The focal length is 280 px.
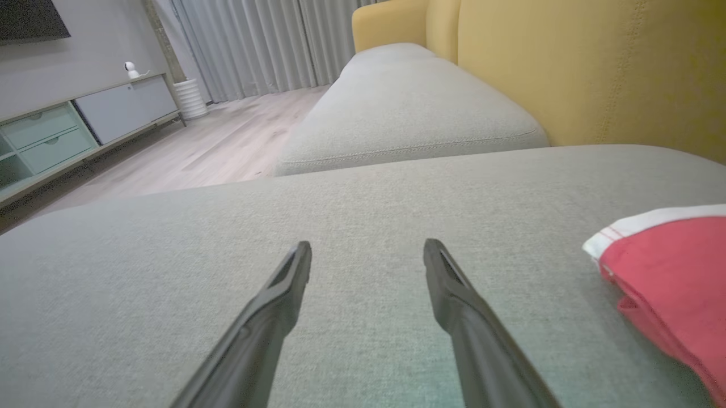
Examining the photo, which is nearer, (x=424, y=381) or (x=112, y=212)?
(x=424, y=381)

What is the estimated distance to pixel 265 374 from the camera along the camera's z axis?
0.07 meters

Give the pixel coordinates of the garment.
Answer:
[663, 272]

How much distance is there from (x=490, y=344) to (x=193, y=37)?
422.7 cm

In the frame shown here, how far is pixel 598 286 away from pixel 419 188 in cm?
17.0

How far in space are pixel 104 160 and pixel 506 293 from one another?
2.96m

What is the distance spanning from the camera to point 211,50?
10.444ft

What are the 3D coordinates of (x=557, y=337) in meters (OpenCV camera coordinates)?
(0.103, 0.059, 0.147)

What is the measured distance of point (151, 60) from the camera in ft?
8.46

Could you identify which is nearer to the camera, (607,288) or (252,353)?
(252,353)

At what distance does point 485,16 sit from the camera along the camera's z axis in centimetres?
87.6

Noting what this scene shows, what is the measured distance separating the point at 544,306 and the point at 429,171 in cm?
20.6

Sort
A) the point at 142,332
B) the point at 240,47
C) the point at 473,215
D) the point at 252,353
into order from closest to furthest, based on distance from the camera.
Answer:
the point at 252,353, the point at 142,332, the point at 473,215, the point at 240,47

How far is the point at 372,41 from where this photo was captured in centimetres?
233.4

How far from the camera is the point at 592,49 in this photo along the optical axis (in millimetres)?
413

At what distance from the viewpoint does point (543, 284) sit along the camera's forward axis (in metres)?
0.17

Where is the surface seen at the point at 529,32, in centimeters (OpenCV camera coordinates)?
(36.0, -42.4, 59.1)

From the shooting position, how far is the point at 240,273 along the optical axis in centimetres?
21.9
